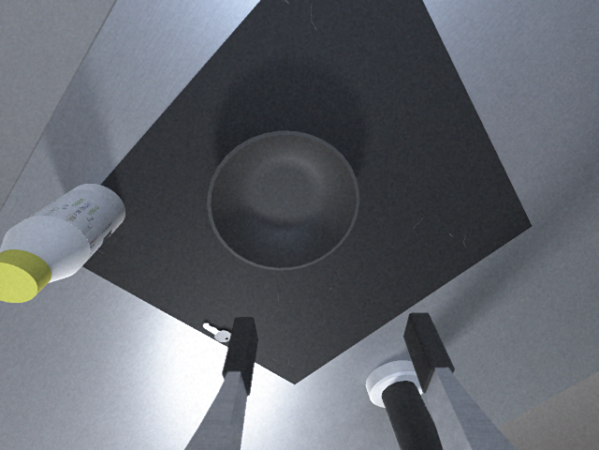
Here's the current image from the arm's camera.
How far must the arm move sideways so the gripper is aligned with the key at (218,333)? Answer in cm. 12 centimetres to the left
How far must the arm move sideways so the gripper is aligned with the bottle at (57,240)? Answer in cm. 17 centimetres to the left
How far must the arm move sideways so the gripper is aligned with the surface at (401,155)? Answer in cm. 8 centimetres to the right
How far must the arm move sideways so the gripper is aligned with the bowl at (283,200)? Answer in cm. 3 centimetres to the left
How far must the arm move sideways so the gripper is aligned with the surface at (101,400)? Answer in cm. 29 centimetres to the left
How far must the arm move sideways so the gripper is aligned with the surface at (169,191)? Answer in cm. 13 centimetres to the left
